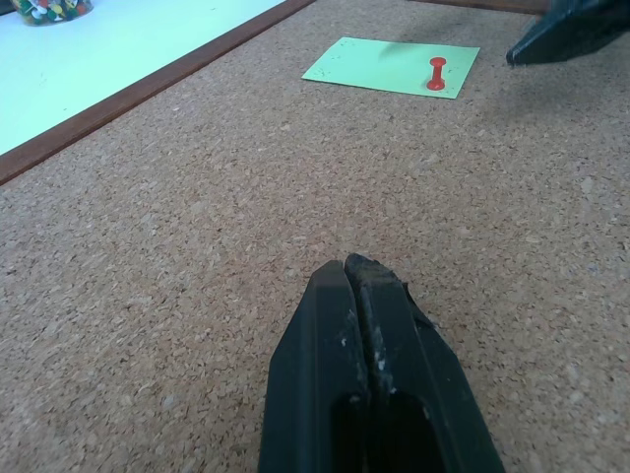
Between the surface at (473, 153) and the surface at (245, 174), the distance is 84 mm.
Seen from the camera, the surface at (283, 172) lies at a depth of 142 mm.
In camera coordinates, the surface at (245, 174) has a depth of 143 mm.
The surface at (287, 341) and the surface at (248, 168) are 88 mm apart.
Of the surface at (287, 341) and the surface at (245, 315), the camera is closer to the surface at (287, 341).
The camera sees the surface at (143, 236) at a depth of 127 mm.
The camera sees the surface at (248, 168) at a depth of 146 mm.
